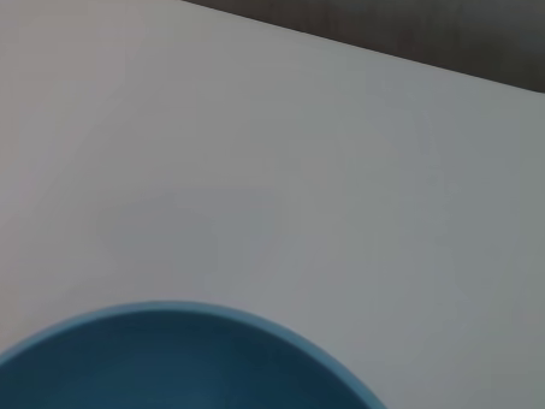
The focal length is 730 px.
Between the spot at [286, 28] and the spot at [9, 261], the lens is nearest to the spot at [9, 261].
The spot at [65, 146] sits 16.7 in from the camera.
Measured from the camera, the closer of the spot at [378, 21] and the spot at [317, 126] is the spot at [317, 126].
The camera sees the spot at [380, 57] at a depth of 19.4 in.
The 3D distance between the spot at [286, 28] and the spot at [9, 261] comes to 10.2 in.
The straight-line distance between the spot at [378, 21] and the spot at [317, 126] is 4.7 in.
